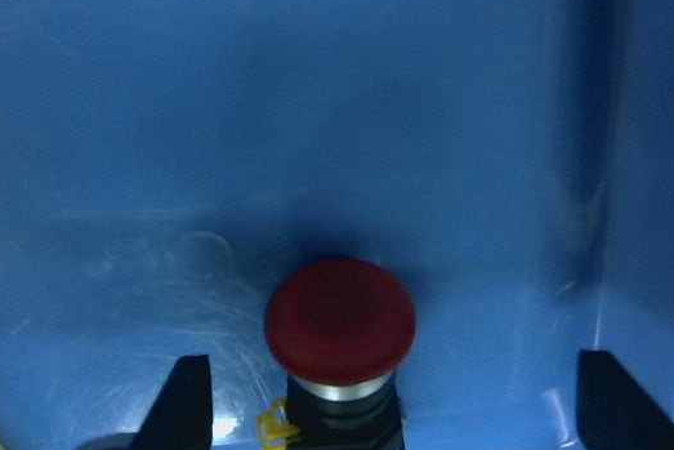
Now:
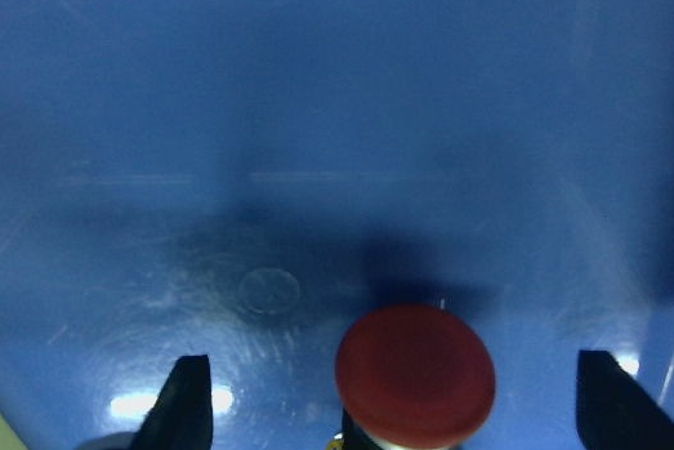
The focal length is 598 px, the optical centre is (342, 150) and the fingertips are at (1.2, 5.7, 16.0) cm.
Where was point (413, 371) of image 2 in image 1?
[338, 317]
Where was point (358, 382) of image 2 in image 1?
[285, 330]
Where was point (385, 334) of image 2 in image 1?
[312, 287]
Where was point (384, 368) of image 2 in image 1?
[311, 316]
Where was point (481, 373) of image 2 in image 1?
[400, 312]
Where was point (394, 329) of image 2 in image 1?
[321, 282]
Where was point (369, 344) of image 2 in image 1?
[295, 296]
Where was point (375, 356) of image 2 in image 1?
[302, 307]
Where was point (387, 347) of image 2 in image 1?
[313, 298]
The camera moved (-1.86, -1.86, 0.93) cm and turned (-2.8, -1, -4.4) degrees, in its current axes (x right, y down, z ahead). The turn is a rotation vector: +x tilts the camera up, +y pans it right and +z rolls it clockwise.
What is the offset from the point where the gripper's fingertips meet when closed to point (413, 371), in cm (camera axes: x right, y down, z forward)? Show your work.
In image 1: (338, 317)
Lens distortion: small
With the camera's turn undone = (338, 317) rotated by (2.8, 1, 4.4) degrees = (337, 286)
Shift in y = 286 − 371 = -85 px
Pixels from centre = 286 − 150 = 136 px
Depth = (focal length × move down − pixels from centre × move ahead) ÷ shift = (598 × (-1.86) − 136 × 0.93) ÷ (-85) = (-1112.28 − 126.48) ÷ (-85) = -1238.76 ÷ (-85) = 14.6 cm
Right of the camera = (x − centre x) × depth ÷ focal length = (413 − 342) × 14.6 ÷ 598 = 1.7 cm
Down from the camera = (y − centre y) × depth ÷ focal length = (371 − 150) × 14.6 ÷ 598 = 5.4 cm
From the fingertips = (right, down, depth) − fingertips = (1.7, 5.4, 14.6) − (1.2, 5.7, 16.0) = (0.5, -0.3, -1.4) cm
Is that point where the fingertips would close? yes
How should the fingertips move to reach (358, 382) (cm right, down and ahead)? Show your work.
In image 1: (285, 330)
Lens distortion: small
With the camera's turn undone = (285, 330) rotated by (2.8, 1, 4.4) degrees = (284, 294)
Shift in y = 294 − 382 = -88 px
Pixels from centre = 294 − 150 = 144 px
Depth = (focal length × move down − pixels from centre × move ahead) ÷ shift = (598 × (-1.86) − 144 × 0.93) ÷ (-88) = (-1112.28 − 133.92) ÷ (-88) = -1246.2 ÷ (-88) = 14.2 cm
Right of the camera = (x − centre x) × depth ÷ focal length = (358 − 342) × 14.2 ÷ 598 = 0.4 cm
Down from the camera = (y − centre y) × depth ÷ focal length = (382 − 150) × 14.2 ÷ 598 = 5.5 cm
From the fingertips = (right, down, depth) − fingertips = (0.4, 5.5, 14.2) − (1.2, 5.7, 16.0) = (-0.8, -0.2, -1.8) cm
Is that point where the fingertips would close? yes
